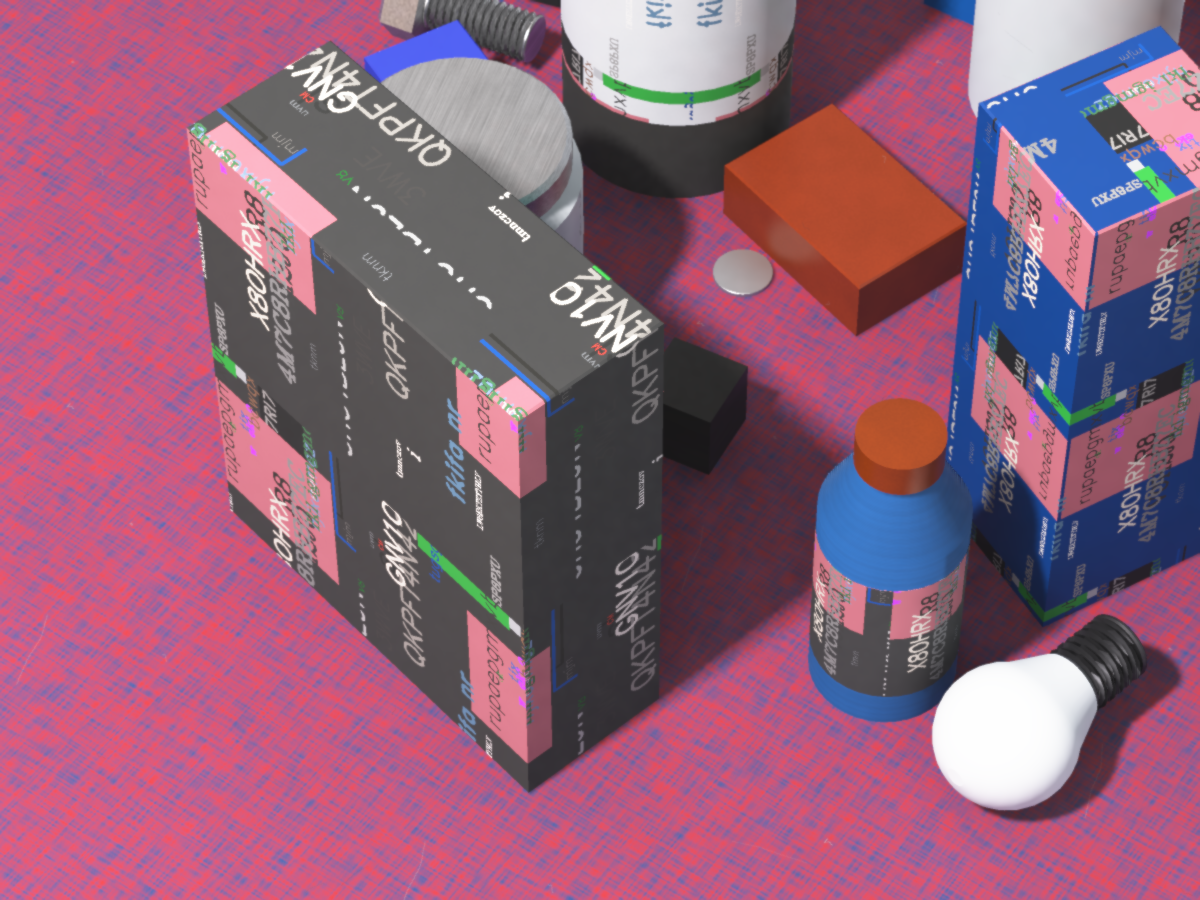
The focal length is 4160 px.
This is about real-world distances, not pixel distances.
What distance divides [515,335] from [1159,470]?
10.28 inches

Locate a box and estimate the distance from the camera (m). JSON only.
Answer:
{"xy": [1083, 327], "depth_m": 1.328}

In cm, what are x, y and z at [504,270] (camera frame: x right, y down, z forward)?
(-3.0, -5.6, 129.3)

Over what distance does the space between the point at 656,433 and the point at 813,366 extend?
22.0 cm

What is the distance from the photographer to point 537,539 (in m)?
1.31

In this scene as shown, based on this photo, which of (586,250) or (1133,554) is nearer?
(1133,554)

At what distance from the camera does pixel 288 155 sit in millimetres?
1324

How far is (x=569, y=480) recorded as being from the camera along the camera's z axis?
1.30 meters

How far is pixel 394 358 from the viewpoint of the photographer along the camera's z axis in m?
1.30

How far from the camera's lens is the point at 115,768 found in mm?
1416

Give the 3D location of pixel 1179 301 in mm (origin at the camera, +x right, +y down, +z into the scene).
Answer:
(187, -48, 1347)

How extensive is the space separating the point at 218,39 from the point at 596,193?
0.17 meters

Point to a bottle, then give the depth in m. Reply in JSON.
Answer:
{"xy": [890, 567], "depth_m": 1.360}

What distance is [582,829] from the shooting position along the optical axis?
55.09 inches

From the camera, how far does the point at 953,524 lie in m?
1.36

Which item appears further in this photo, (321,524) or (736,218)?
(736,218)

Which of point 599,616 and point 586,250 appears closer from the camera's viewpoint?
point 599,616

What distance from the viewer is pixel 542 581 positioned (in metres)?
1.33

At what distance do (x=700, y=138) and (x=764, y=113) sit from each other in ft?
0.09
